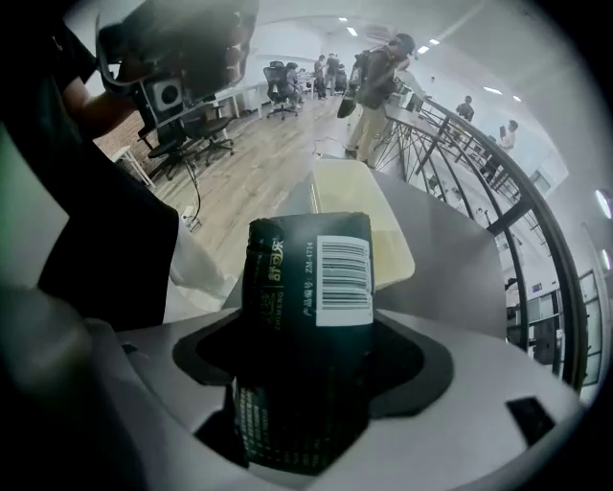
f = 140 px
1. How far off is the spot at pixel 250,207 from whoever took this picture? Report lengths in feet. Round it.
approximately 5 feet
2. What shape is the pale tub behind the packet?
It is a rectangle with rounded corners.
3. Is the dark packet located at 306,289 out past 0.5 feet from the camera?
no
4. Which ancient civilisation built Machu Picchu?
Machu Picchu was built by the Inca.
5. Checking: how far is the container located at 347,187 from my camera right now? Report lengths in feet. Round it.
approximately 1 foot
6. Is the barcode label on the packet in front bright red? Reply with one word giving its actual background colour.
White
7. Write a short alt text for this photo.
A fisheye view of a gripper holding a dark packet near a pale tub, with people and office chairs in the background.
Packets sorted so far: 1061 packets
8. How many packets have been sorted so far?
So far, 1061 packets have been sorted.
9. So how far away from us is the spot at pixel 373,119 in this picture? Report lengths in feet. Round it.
approximately 4 feet
